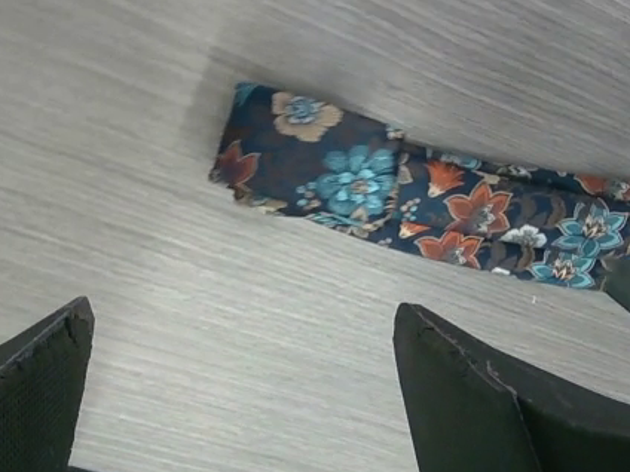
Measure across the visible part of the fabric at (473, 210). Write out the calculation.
Real size ≈ 5.6 cm
Opposite edges: (462, 264), (484, 160)
Apparent size = √((484 − 462)² + (264 − 160)²) = 106 px
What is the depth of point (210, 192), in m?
0.283
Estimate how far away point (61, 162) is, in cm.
26.9
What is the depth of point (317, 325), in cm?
31.2
